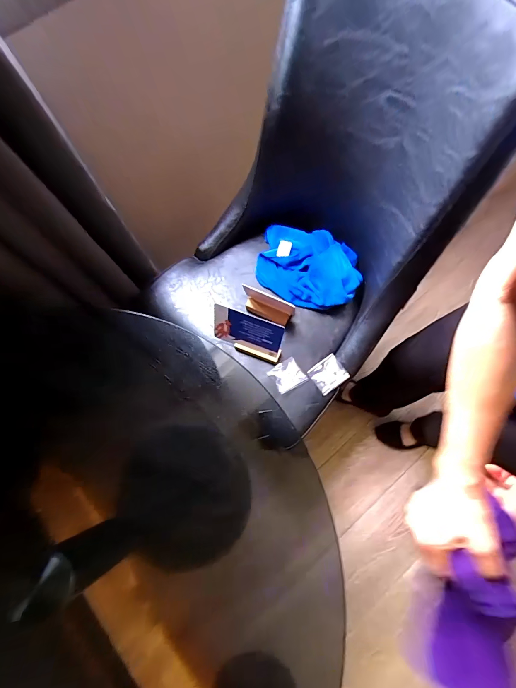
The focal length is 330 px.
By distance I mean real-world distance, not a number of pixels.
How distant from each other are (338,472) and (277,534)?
1.005 feet

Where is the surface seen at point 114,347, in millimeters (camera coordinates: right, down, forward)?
(-451, 12, 1029)

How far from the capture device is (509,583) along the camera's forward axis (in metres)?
0.35

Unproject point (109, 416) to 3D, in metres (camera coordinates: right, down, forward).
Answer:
(-0.495, 0.242, 1.088)

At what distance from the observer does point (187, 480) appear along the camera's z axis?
1.15 m

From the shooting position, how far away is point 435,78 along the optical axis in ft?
1.45

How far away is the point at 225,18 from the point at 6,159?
29.34 inches

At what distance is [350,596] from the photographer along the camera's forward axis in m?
0.98

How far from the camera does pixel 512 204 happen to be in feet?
3.46

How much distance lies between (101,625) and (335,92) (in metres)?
1.54

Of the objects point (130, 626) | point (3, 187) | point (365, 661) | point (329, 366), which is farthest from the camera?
point (130, 626)

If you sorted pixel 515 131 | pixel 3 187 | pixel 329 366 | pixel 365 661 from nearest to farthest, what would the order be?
1. pixel 515 131
2. pixel 3 187
3. pixel 329 366
4. pixel 365 661

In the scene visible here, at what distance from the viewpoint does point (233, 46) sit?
955 millimetres

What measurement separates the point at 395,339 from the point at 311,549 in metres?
0.82

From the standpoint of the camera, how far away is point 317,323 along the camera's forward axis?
0.76m

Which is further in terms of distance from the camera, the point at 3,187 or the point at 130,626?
the point at 130,626

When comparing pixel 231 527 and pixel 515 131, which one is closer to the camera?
pixel 515 131

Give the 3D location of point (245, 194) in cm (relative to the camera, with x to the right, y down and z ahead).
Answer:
(-2.7, -34.1, 74.6)

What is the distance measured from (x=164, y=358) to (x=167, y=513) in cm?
51.3

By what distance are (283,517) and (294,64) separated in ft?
4.00

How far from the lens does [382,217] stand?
2.037 feet

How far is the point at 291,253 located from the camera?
2.527 ft

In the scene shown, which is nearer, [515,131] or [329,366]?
[515,131]
